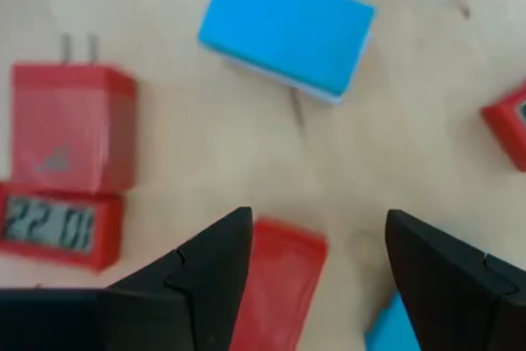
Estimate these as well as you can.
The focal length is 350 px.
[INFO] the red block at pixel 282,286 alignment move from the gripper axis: 1 cm left and 5 cm down.
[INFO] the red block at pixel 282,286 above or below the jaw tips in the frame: Below.
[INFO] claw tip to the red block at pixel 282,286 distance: 5 cm.
